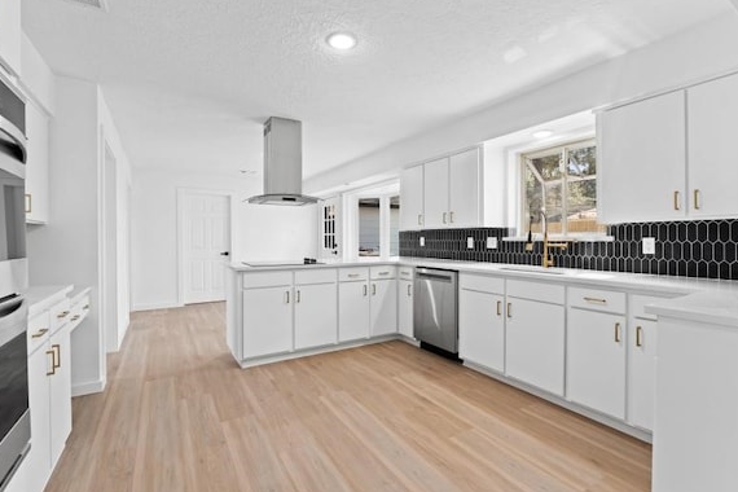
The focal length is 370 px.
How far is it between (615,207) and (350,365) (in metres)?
2.47

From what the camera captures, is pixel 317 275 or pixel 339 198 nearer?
pixel 317 275

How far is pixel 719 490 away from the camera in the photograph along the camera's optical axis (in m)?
1.14

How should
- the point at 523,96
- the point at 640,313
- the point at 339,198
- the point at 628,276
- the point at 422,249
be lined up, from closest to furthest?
1. the point at 640,313
2. the point at 628,276
3. the point at 523,96
4. the point at 422,249
5. the point at 339,198

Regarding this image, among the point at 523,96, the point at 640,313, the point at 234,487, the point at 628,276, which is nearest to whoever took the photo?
the point at 234,487

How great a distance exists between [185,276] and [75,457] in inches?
187

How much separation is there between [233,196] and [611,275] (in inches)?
238

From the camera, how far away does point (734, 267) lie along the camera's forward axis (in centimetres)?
227

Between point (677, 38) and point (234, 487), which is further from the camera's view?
point (677, 38)

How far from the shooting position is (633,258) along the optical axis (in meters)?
2.76

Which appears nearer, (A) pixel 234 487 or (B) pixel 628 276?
(A) pixel 234 487

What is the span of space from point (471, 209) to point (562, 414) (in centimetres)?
194

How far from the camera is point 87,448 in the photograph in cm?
206

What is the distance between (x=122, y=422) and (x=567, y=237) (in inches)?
142

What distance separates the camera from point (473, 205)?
12.1ft

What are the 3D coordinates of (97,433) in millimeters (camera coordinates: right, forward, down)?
(-1633, 2225, 1123)

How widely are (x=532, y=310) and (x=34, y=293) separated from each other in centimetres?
312

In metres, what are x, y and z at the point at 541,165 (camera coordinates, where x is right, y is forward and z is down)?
(1.65, 3.55, -0.78)

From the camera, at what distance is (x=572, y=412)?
2.54 metres

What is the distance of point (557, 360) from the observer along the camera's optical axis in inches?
102

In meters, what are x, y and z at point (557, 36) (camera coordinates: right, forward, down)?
(1.15, 2.25, -1.28)

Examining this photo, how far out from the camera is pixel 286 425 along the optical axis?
2346 mm

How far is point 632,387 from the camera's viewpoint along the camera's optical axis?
218cm
